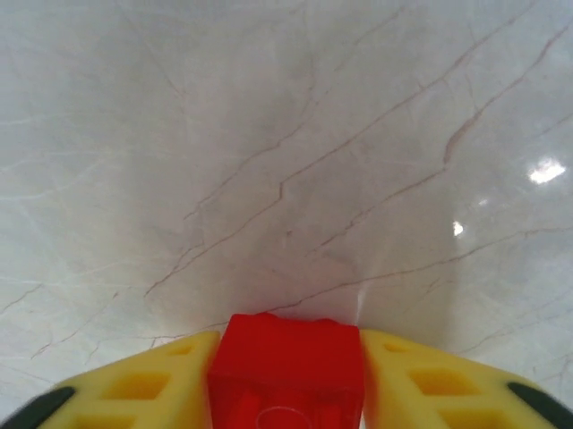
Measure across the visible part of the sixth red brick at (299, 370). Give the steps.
Real span ≈ 3.3 cm
Opposite edges: (209, 370), (364, 370)
Span in the image = 364 − 209 = 155 px
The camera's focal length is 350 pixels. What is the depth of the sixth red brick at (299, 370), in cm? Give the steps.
Distance = focal length × real span ÷ span in the image = 350 × 3.3 ÷ 155 = 7.5 cm
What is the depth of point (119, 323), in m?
0.103
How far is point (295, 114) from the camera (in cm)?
7.2
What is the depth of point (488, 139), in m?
0.069
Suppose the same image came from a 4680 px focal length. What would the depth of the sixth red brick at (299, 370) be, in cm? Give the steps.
Distance = focal length × real span ÷ span in the image = 4680 × 3.3 ÷ 155 = 99.6 cm
